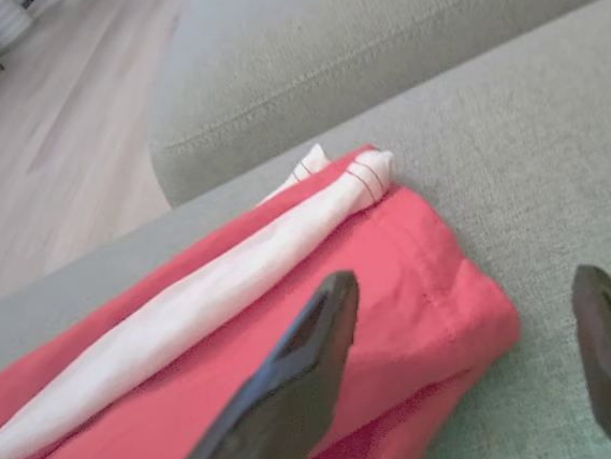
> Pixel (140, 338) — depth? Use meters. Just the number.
0.197
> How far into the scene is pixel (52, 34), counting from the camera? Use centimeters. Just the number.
280.3
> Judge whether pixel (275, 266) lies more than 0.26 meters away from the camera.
No
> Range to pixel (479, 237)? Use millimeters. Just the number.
169
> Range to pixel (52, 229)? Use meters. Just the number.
1.424
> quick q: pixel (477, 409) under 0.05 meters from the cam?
No
